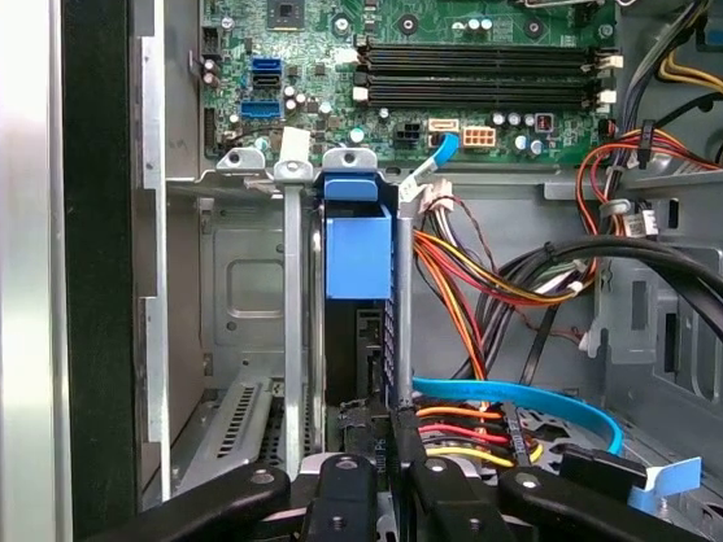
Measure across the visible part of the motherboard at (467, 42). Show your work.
True size ≈ 24.7 cm
Opposite edges: (200, 42), (614, 42)
Size in the image = 614 - 200 = 414 px
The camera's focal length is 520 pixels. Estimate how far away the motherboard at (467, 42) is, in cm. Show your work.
Depth = focal length * true size / size in the image = 520 * 24.7 / 414 = 31.0 cm
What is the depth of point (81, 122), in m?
0.15
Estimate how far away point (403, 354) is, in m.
0.18
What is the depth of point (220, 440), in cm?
23.2
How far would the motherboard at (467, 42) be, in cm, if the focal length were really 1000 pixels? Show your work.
Depth = focal length * true size / size in the image = 1000 * 24.7 / 414 = 59.7 cm
